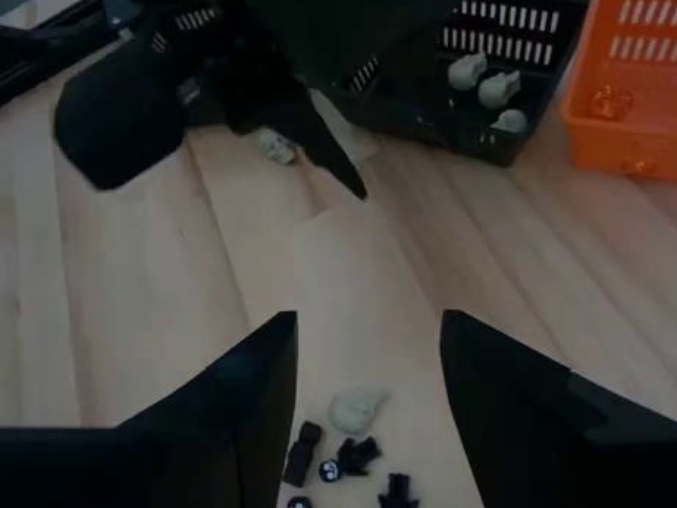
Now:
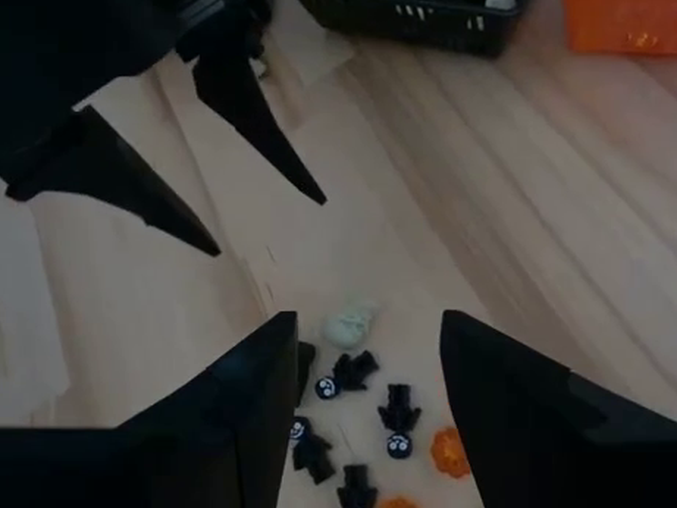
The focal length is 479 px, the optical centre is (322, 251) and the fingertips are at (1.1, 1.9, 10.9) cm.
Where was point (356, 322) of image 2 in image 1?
[363, 409]
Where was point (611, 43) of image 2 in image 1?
[611, 165]
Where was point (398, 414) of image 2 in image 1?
[397, 505]
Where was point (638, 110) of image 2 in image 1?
[635, 228]
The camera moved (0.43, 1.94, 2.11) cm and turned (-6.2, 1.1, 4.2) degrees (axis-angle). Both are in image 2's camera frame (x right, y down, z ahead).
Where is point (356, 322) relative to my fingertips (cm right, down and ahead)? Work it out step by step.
Same point in image 1: (363, 409)
Lens distortion: small
Corrected for the turn = (363, 409) rotated by (6.2, -1.1, -4.2) degrees = (362, 350)
Disparity in y = 350 − 322 = 28 px
Pixels from centre = 350 − 251 = 99 px
Depth = (focal length × move down − pixels from centre × move ahead) ÷ disparity = (479 × 1.94 − 99 × 2.11) ÷ 28 = (929.26 − 208.89) ÷ 28 = 720.37 ÷ 28 = 25.7 cm
Right of the camera = (x − centre x) × depth ÷ focal length = (356 − 322) × 25.7 ÷ 479 = 1.8 cm
Down from the camera = (y − centre y) × depth ÷ focal length = (322 − 251) × 25.7 ÷ 479 = 3.8 cm
From the fingertips = (right, down, depth) − fingertips = (1.8, 3.8, 25.7) − (1.1, 1.9, 10.9) = (0.7, 1.9, 14.8) cm
Between the fingers? no
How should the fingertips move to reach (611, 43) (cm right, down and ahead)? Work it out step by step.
Same point in image 1: (611, 165)
Lens distortion: small
Corrected for the turn = (611, 165) rotated by (6.2, -1.1, -4.2) degrees = (597, 90)
Disparity in y = 90 − 43 = 47 px
Pixels from centre = 90 − 251 = -161 px
Depth = (focal length × move down − pixels from centre × move ahead) ÷ disparity = (479 × 1.94 − (-161) × 2.11) ÷ 47 = (929.26 − (-339.71)) ÷ 47 = 1268.97 ÷ 47 = 27.0 cm
Right of the camera ≈ 16.6 cm
Down from the camera ≈ -11.9 cm
From the fingertips = (right, down, depth) − fingertips = (16.6, -11.9, 27.0) − (1.1, 1.9, 10.9) = (15.5, -13.8, 16.1) cm
Between the fingers? no
